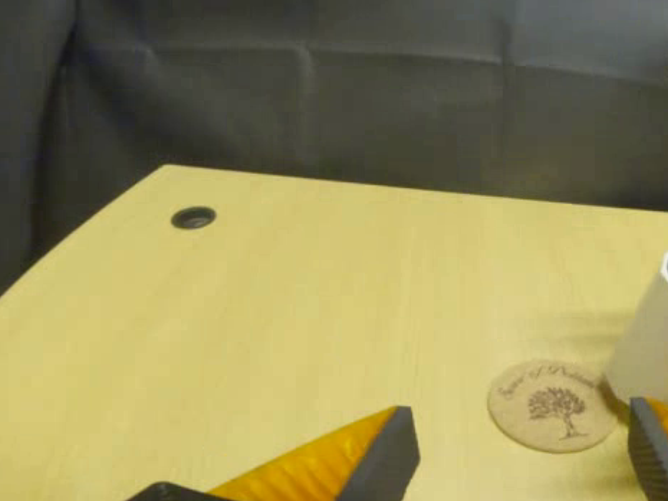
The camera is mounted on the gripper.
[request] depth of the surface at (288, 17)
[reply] Approximately 73.2 centimetres
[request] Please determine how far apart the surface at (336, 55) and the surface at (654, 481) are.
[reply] Approximately 79.9 centimetres
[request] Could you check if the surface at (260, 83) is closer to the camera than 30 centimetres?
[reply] No
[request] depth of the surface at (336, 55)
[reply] Approximately 74.0 centimetres
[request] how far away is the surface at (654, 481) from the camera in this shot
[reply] Approximately 8.9 centimetres
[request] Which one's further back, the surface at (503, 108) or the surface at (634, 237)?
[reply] The surface at (503, 108)
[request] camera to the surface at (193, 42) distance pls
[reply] Approximately 80.1 centimetres
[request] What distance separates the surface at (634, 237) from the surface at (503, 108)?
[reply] Approximately 33.3 centimetres
